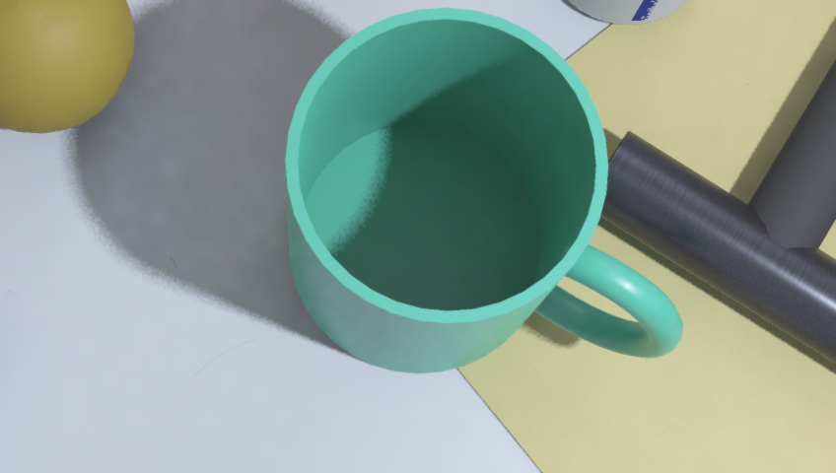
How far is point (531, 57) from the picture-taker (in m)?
0.461

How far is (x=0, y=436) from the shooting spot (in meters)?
0.539

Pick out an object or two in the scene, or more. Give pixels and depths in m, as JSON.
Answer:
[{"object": "mug", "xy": [454, 197], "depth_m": 0.556}]

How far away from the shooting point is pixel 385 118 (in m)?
0.546

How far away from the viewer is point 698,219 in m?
0.536

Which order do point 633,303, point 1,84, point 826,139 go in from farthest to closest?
point 826,139 > point 1,84 > point 633,303

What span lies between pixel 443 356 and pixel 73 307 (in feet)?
0.387

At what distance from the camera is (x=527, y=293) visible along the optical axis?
17.43 inches

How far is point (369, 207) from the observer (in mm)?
553

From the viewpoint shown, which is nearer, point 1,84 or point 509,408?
point 1,84

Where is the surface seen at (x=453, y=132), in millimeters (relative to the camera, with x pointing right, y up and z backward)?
(11, 32, -559)

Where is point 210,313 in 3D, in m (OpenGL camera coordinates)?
(-0.063, -0.023, -0.550)

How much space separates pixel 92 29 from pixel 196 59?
0.185 feet

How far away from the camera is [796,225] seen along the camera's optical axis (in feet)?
1.767

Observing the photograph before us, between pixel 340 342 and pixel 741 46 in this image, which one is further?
pixel 741 46

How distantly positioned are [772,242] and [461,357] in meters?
0.099

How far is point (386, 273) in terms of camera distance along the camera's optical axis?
1.804 feet
